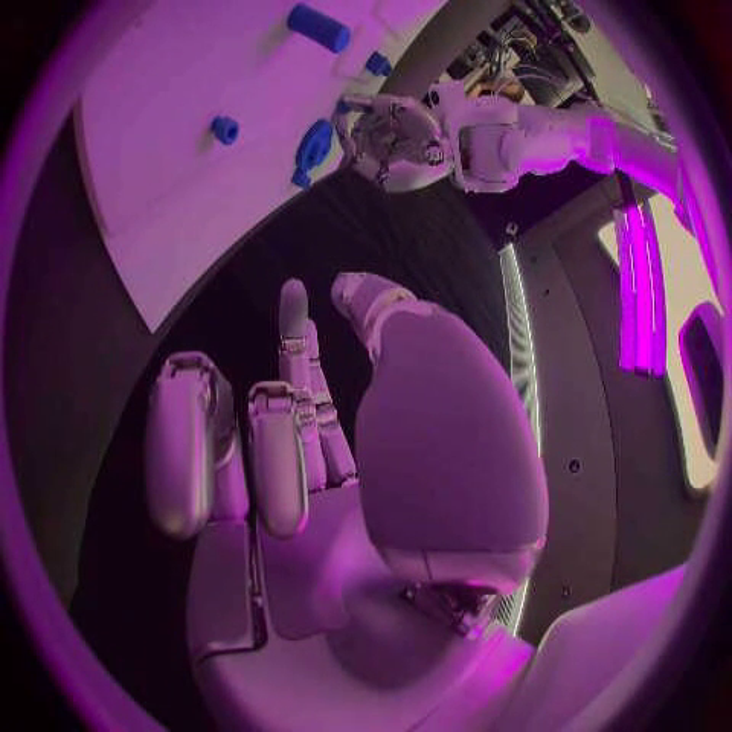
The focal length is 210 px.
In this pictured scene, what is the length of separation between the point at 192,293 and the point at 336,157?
319 mm

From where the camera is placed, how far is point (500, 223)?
88.11 inches

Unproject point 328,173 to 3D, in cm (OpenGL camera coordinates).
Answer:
(-6.7, 31.1, -34.9)

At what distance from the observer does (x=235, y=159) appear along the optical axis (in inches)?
4.87

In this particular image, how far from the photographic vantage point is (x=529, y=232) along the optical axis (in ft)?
6.63

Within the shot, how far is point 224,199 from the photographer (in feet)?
0.48

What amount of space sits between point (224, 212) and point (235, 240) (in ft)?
0.18

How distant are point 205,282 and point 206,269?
1.9 centimetres

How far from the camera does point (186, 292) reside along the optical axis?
6.84 inches

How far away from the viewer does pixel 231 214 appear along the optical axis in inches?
6.73

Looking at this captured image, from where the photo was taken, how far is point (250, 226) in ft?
0.74

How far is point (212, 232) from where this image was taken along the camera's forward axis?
161 mm

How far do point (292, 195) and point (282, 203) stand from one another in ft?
0.07

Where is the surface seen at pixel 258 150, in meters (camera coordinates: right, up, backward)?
(-0.097, 0.162, -0.140)

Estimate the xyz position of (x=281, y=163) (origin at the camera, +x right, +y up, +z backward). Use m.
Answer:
(-0.094, 0.189, -0.189)

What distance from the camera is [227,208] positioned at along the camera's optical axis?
0.16 metres

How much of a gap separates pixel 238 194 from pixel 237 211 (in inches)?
0.80
